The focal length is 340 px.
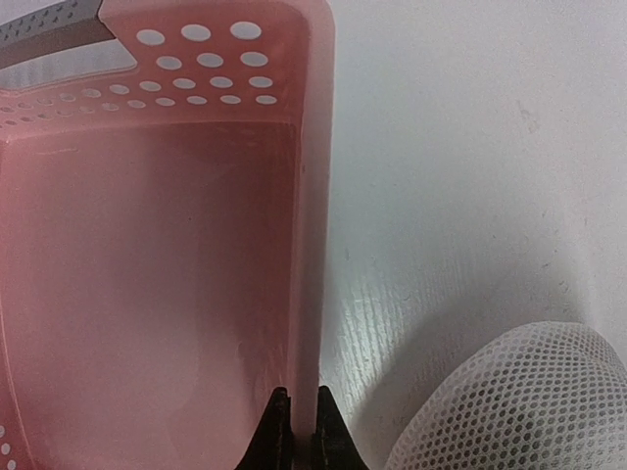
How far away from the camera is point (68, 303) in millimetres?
148

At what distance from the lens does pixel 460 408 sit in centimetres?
10.7

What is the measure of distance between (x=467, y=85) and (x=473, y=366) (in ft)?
0.470

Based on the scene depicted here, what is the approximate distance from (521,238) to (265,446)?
16.4 cm

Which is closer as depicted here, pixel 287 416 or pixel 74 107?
pixel 287 416

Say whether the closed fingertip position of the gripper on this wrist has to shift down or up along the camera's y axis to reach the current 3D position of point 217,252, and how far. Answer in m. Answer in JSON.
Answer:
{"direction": "up", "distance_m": 0.043}

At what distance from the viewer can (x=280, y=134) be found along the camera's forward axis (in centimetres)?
14.4

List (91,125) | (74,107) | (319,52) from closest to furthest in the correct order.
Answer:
(319,52)
(74,107)
(91,125)

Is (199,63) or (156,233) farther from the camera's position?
(156,233)

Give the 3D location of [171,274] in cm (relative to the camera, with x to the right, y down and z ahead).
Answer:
(-6.3, 2.1, 14.8)

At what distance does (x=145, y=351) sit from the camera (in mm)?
147

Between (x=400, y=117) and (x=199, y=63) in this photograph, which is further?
(x=400, y=117)

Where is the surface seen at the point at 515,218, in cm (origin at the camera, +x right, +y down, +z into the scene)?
(11.4, -0.6, 15.7)

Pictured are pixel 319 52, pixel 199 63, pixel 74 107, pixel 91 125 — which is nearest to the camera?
pixel 319 52

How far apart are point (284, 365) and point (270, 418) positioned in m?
0.075

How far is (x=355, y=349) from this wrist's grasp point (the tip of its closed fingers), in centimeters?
6.6

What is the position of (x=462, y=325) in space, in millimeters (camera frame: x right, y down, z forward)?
(81, 49, 156)

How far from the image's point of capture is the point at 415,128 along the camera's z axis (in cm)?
15.7

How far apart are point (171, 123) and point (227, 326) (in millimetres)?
99

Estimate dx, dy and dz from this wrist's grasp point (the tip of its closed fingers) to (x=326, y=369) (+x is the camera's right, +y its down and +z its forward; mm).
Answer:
(11, 15, 61)

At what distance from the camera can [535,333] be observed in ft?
0.389

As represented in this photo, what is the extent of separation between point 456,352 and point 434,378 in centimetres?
1.7

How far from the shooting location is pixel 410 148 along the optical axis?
0.157 metres

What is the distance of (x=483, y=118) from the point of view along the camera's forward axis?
0.518 feet

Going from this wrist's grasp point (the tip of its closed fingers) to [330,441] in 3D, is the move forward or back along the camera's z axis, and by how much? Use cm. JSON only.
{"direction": "back", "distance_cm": 2.9}

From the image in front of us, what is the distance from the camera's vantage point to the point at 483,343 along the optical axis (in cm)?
15.6

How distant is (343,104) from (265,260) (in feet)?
0.278
